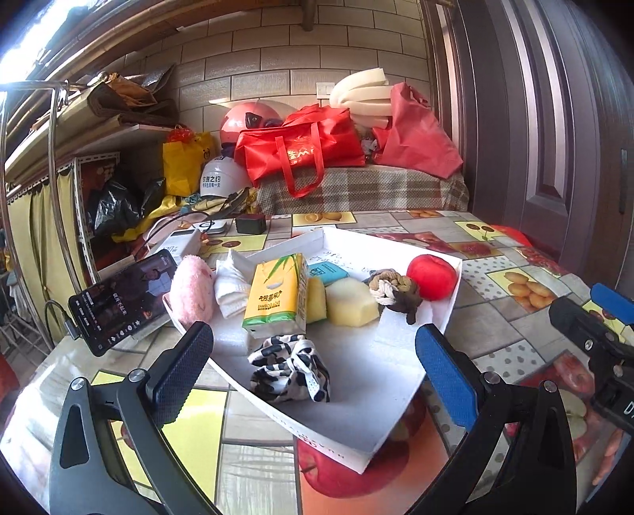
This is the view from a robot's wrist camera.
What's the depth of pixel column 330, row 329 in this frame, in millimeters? 241 millimeters.
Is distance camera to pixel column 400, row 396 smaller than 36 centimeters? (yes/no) Yes.
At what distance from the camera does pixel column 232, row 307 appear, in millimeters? 224 millimeters.
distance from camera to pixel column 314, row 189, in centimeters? 75.4 centimeters.
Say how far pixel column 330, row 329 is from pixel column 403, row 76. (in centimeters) 119.2 centimeters.
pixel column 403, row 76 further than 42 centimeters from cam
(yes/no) Yes.
